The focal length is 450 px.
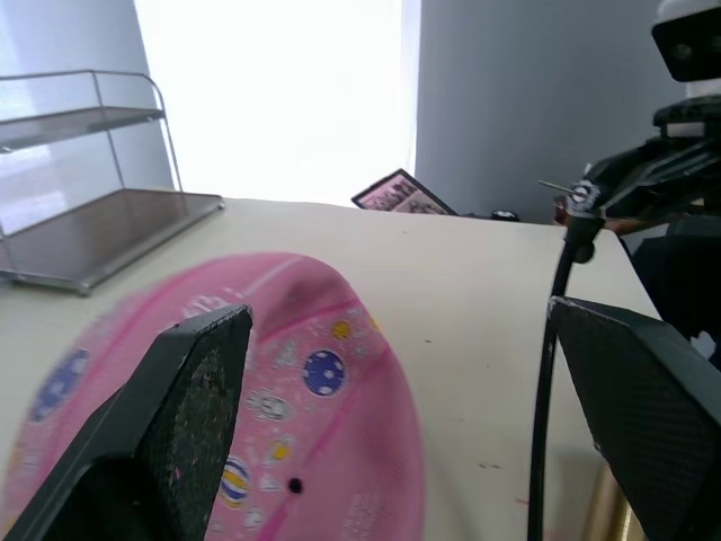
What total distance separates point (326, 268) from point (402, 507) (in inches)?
4.77

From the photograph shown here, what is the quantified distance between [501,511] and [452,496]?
2.8 centimetres

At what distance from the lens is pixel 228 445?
0.09 meters

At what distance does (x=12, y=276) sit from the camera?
1.628 ft

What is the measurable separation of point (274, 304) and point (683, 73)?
22.0cm

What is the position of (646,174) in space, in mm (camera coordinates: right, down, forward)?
(124, -40, 188)

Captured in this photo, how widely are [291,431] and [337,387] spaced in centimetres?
3.8

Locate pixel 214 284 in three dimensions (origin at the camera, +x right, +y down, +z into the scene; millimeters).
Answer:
(-56, 7, 169)

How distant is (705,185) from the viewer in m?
0.19

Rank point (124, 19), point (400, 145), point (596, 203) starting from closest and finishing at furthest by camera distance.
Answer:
point (596, 203) → point (124, 19) → point (400, 145)

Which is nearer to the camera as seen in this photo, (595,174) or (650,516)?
(650,516)

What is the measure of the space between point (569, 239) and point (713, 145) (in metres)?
0.07

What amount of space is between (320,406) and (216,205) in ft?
1.80

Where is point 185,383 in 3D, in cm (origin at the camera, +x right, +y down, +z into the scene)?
(-2.6, 1.8, 6.6)

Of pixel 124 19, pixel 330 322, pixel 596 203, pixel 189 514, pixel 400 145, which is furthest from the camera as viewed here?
pixel 400 145

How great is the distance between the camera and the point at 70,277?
47.5 cm

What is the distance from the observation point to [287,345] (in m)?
0.22

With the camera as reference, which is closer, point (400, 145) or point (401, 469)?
point (401, 469)

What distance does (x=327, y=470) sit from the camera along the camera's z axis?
0.642ft

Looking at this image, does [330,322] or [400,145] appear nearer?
[330,322]

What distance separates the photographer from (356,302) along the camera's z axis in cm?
25.3

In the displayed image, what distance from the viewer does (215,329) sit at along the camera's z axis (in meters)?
0.08

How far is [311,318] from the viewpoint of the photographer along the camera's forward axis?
0.23 metres
